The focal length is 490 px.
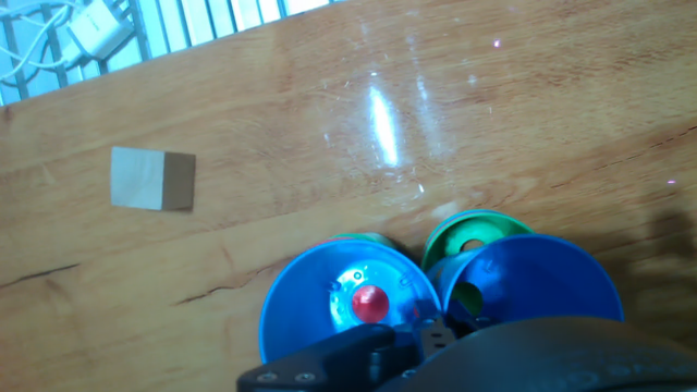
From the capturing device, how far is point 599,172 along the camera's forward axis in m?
0.396

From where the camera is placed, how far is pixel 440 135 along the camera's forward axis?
41.5cm

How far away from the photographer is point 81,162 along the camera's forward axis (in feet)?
1.543

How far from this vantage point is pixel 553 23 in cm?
39.7

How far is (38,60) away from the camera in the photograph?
0.474m

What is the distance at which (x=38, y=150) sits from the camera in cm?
47.7

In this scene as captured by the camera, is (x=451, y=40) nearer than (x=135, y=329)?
Yes

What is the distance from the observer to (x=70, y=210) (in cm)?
47.4

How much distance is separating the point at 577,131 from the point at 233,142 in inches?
11.52

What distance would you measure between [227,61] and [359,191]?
16.7 centimetres

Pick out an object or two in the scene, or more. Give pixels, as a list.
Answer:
- green cup (473,235)

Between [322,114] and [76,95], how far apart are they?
23.9cm

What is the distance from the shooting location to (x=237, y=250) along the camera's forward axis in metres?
0.449

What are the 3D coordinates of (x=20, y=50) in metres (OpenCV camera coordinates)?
(-0.325, -0.143, 0.477)

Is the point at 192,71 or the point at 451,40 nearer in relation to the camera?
the point at 451,40

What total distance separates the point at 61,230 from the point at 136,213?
0.081 meters

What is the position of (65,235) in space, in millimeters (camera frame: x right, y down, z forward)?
(-279, 36, 476)
